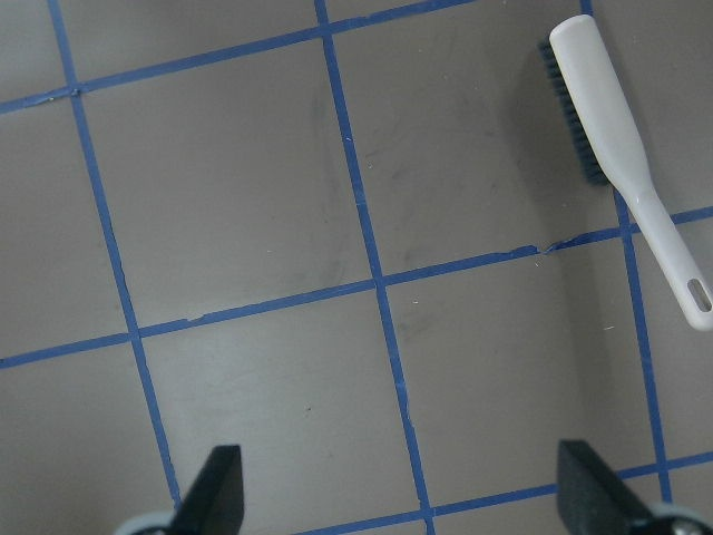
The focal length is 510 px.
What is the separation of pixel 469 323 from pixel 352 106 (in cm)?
23.5

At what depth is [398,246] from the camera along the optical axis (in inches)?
19.41

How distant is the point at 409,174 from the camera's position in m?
0.485

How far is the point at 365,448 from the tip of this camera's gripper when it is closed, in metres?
0.377

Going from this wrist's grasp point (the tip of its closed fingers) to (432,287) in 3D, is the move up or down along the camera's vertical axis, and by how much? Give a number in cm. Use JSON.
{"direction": "up", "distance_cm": 3.8}

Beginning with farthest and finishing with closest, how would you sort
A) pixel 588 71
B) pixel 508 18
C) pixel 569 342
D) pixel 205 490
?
1. pixel 569 342
2. pixel 508 18
3. pixel 588 71
4. pixel 205 490

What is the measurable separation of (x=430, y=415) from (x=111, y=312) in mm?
329

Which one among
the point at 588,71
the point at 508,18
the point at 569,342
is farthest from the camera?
the point at 569,342

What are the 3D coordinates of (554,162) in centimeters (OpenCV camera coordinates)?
(17.9, -9.5, 48.2)

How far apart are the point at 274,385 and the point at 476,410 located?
0.659ft

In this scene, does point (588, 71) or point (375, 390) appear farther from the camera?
point (375, 390)

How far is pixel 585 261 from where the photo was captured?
1.615ft

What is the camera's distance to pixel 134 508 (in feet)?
1.723

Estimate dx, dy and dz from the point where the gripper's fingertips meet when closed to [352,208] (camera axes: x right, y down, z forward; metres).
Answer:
(-0.021, -0.112, 0.330)

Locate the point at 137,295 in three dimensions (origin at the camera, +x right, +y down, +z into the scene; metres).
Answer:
(-0.219, 0.031, 0.501)

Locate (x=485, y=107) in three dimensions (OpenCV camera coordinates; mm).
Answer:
(113, -145, 477)

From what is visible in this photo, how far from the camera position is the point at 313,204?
1.606 ft

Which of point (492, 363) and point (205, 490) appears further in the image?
point (492, 363)

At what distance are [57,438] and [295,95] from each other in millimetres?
416

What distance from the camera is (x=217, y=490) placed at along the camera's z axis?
0.395 ft

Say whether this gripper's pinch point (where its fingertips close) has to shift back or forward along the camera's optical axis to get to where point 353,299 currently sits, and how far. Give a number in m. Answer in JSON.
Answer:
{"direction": "forward", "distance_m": 0.339}

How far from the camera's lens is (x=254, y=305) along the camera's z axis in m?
0.500

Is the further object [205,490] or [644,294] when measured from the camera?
[644,294]

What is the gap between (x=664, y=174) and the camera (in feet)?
1.581

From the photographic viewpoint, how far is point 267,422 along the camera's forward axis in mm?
513

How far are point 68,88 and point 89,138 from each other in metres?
0.050
